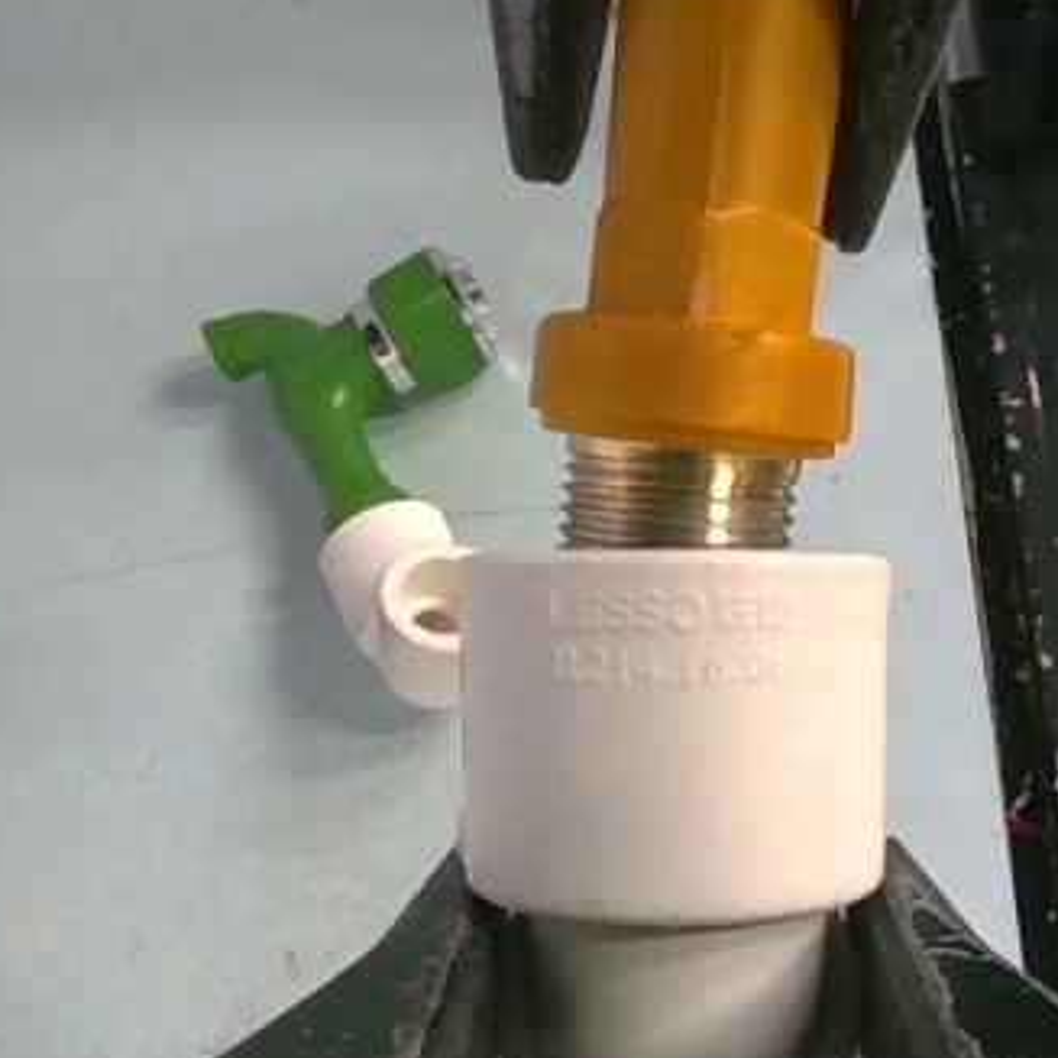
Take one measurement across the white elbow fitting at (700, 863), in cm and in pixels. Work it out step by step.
Actual size ≈ 3.6 cm
Endpoints: (467, 863), (881, 863)
Size in the image = 881 − 467 = 414 px
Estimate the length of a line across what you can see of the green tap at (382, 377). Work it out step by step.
Actual size ≈ 6.5 cm
Endpoints: (283, 419), (488, 333)
Size in the image = √((488 − 283)² + (419 − 333)²) = 222 px
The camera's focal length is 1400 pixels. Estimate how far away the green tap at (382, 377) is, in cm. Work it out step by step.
Distance from the camera = focal length × actual size / size in the image = 1400 × 6.5 / 222 = 41.0 cm
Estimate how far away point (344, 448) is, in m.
0.400
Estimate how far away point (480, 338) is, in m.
0.413
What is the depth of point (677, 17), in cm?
10.9
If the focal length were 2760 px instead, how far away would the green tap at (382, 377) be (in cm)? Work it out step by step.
Distance from the camera = focal length × actual size / size in the image = 2760 × 6.5 / 222 = 80.8 cm
